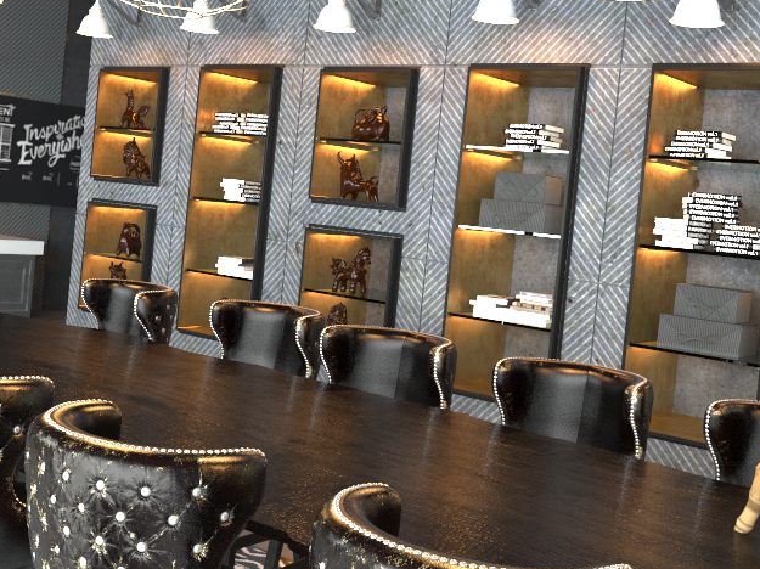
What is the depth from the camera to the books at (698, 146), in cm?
538.4
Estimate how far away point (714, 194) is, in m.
5.311
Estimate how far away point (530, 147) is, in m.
5.947
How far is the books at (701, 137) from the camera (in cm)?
539.0
